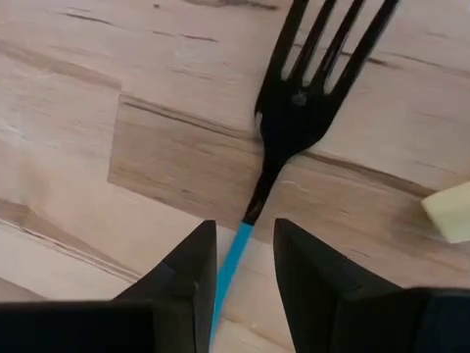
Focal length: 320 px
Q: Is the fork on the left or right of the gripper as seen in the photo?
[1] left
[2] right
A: 2
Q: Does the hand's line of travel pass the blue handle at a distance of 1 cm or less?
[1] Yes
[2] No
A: 2
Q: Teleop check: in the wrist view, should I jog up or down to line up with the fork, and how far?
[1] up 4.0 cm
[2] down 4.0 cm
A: 1
